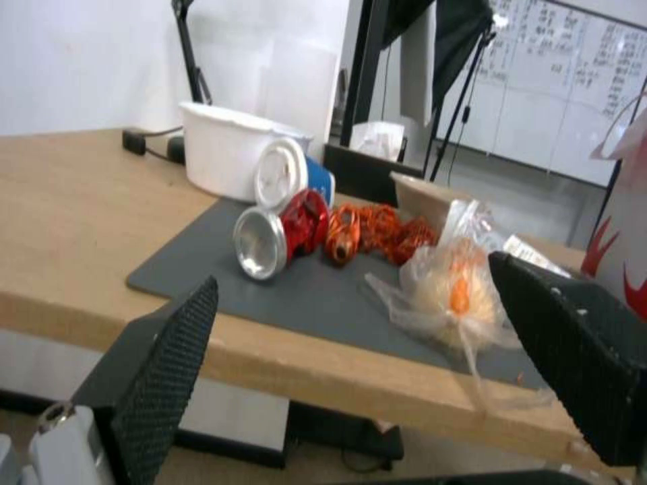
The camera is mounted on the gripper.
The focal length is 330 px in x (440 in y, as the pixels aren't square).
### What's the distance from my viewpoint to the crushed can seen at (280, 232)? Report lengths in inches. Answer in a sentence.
The crushed can seen at (280, 232) has a depth from the camera of 10.8 in.

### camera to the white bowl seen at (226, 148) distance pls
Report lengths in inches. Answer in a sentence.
Looking through the camera, the white bowl seen at (226, 148) is about 18.0 in away.

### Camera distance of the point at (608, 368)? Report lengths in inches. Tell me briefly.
The point at (608, 368) is at a depth of 2.7 in.

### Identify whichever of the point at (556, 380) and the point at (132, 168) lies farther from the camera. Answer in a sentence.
Between the point at (132, 168) and the point at (556, 380), the one that lies farther from the camera is the point at (132, 168).

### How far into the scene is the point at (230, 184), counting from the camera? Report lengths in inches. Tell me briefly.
The depth of the point at (230, 184) is 18.7 in.

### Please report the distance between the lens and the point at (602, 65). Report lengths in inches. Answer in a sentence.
The distance from the camera to the point at (602, 65) is 90.4 in.

